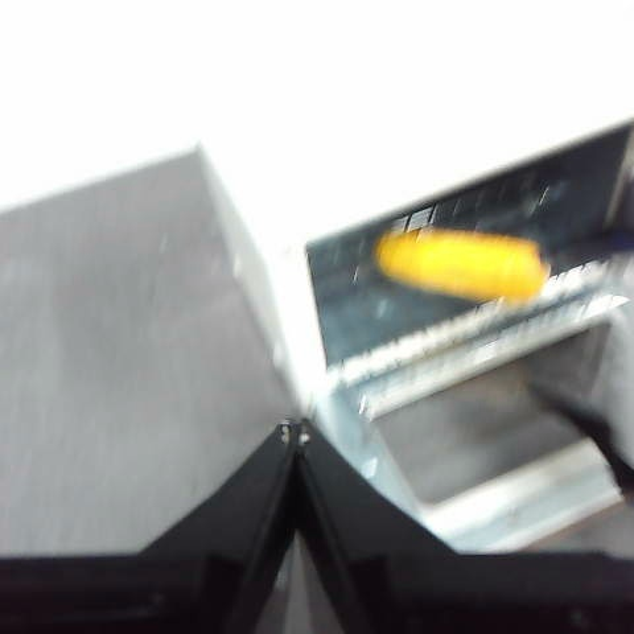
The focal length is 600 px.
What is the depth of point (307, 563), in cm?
12.5
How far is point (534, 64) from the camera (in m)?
0.45
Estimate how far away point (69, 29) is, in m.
0.71
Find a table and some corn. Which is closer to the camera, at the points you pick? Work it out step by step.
Table: pixel (36, 371), depth ≈ 60.9 cm
Corn: pixel (464, 264), depth ≈ 44.1 cm
Compare the depths: 44.1 < 60.9
Closer: corn
